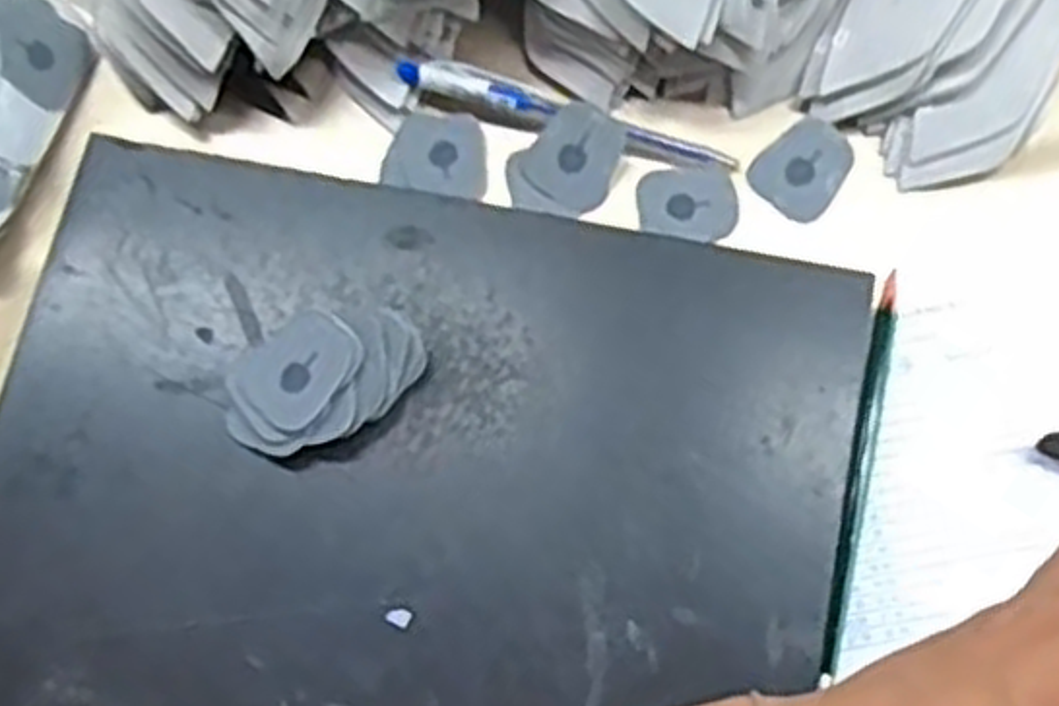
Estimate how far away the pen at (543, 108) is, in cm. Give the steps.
Edge pixels: (395, 67), (735, 170)
Real size across the line of sight ≈ 14.0 cm
Apparent size = √((735 - 395)² + (170 - 67)²) = 355 px
Focal length ≈ 1300 px
Distance from the camera = focal length × real size / apparent size = 1300 × 14.0 / 355 = 51.3 cm
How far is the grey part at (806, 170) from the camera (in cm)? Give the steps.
Edge pixels: (835, 127), (771, 206)
Real size across the line of sight ≈ 4.0 cm
Apparent size = √((835 - 771)² + (206 - 127)²) = 102 px
Distance from the camera = focal length × real size / apparent size = 1300 × 4.0 / 102 = 51.0 cm
